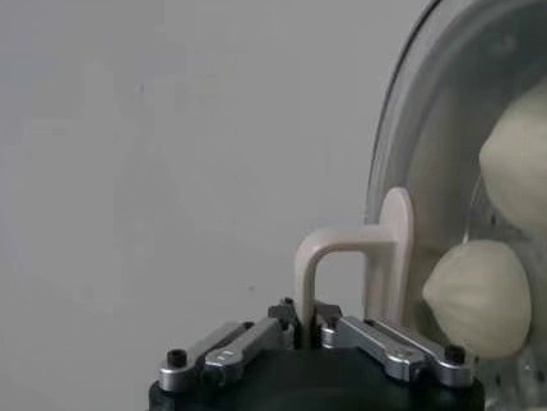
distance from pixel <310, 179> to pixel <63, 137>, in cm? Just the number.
30

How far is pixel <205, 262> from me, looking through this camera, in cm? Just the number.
50

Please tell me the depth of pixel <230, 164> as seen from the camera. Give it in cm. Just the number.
49

